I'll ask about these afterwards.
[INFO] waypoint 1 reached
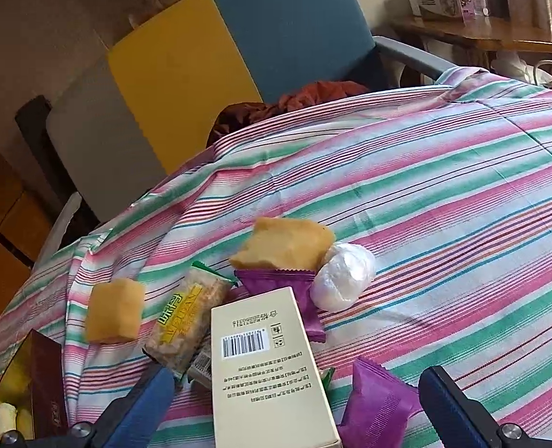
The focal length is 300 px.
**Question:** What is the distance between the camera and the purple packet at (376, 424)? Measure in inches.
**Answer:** 4.9 in

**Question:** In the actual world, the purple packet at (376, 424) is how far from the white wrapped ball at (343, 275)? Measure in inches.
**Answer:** 3.8 in

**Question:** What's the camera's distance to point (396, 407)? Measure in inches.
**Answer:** 5.0 in

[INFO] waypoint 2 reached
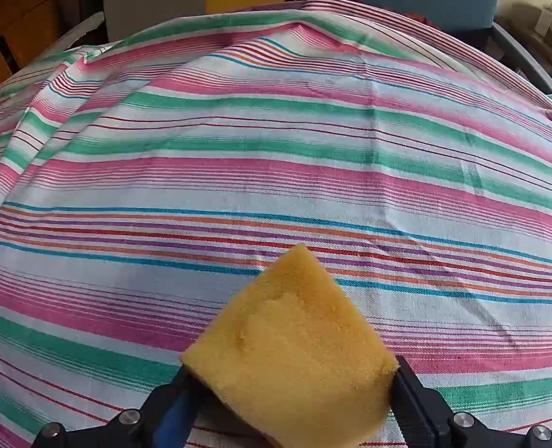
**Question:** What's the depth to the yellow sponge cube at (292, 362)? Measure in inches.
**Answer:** 3.4 in

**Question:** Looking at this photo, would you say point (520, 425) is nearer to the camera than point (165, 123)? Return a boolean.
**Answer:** true

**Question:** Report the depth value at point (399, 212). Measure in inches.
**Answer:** 5.9 in

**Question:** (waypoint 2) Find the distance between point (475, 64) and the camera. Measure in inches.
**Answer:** 10.6 in

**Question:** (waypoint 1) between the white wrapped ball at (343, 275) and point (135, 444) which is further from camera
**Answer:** the white wrapped ball at (343, 275)

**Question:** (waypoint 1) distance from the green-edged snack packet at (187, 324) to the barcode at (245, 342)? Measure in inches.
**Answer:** 4.5 in

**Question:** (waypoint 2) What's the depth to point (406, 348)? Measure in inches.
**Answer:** 4.4 in

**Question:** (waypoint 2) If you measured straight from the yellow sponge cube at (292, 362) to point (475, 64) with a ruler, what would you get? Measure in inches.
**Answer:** 15.6 in

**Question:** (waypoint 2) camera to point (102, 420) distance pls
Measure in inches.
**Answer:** 3.7 in

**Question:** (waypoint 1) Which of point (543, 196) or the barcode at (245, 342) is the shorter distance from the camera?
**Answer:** the barcode at (245, 342)

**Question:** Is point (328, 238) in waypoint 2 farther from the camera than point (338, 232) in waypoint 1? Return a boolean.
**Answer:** false

